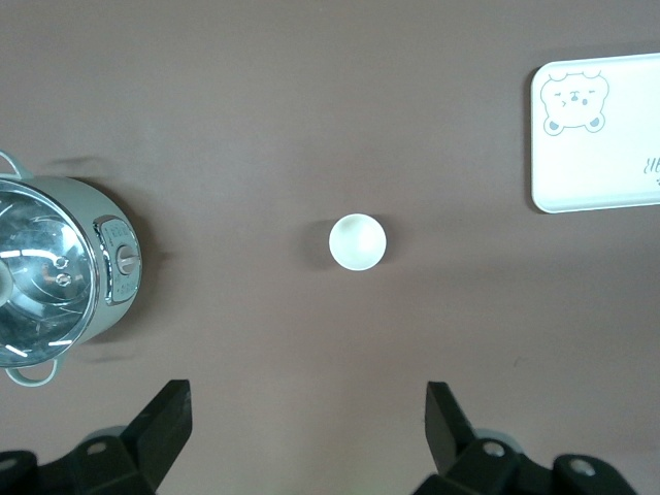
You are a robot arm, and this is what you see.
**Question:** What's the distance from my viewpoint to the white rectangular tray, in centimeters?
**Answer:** 60.1

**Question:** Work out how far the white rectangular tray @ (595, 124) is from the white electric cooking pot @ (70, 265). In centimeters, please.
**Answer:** 79.4

